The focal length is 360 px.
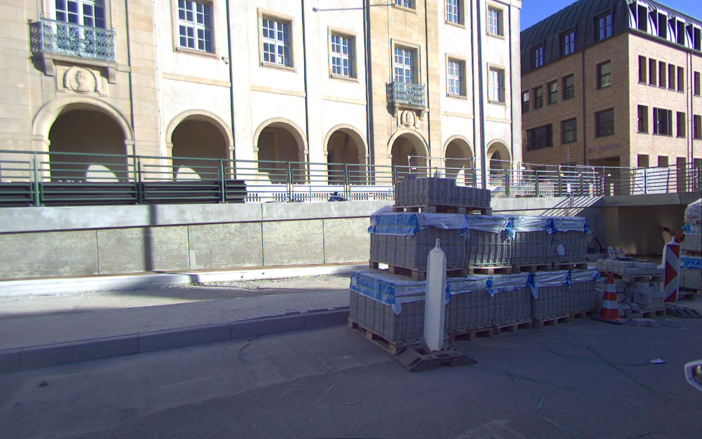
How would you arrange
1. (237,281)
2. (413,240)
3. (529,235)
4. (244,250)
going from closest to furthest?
(413,240) < (529,235) < (237,281) < (244,250)

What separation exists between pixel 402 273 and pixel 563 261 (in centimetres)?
292

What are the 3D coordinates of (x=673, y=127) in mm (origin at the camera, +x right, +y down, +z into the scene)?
(28742, -8166, 32389)

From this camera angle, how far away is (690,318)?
5.81m

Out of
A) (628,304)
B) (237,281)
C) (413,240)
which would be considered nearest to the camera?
(413,240)

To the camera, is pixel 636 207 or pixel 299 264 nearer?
pixel 299 264

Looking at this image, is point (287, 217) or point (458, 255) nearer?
point (458, 255)

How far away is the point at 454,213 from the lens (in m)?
4.62

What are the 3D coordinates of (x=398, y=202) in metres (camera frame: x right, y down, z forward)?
(0.63, -0.27, 5.09)

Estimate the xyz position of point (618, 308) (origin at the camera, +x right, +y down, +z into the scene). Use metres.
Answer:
(4.30, 1.34, 5.85)

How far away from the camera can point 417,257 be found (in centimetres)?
441

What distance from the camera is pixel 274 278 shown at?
391 inches

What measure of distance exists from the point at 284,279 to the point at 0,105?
10.5 metres

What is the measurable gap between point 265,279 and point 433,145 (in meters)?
13.6

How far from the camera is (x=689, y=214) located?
8785 mm

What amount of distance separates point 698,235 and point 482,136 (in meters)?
5.70

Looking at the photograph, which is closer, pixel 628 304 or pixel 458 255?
pixel 458 255

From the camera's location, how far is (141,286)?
832 centimetres

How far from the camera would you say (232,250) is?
1024cm

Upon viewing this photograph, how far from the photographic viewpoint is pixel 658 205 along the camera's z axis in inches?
813

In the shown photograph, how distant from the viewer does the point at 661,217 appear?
68.4 feet

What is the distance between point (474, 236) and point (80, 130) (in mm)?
16497

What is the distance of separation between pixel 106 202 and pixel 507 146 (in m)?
22.0
